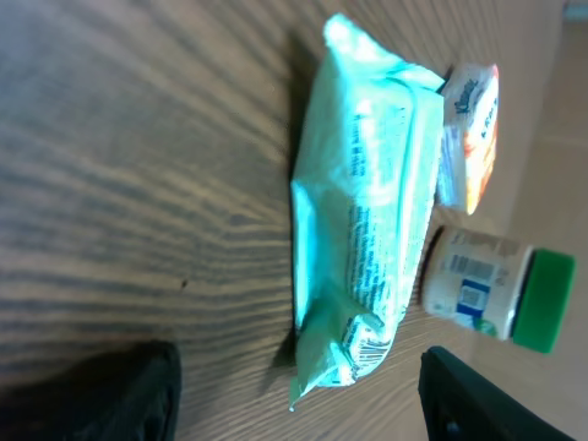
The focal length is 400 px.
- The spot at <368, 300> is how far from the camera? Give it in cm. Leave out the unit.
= 11.9
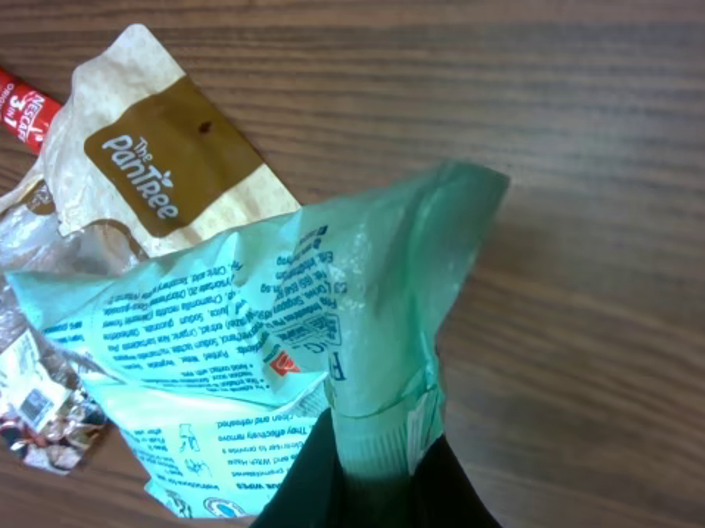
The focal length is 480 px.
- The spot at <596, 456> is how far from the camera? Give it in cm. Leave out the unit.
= 20.3
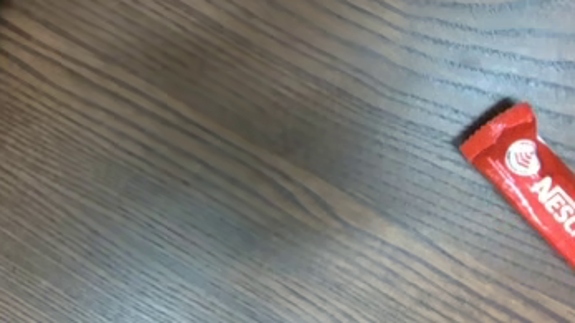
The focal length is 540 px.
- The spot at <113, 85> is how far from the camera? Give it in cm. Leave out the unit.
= 24.9
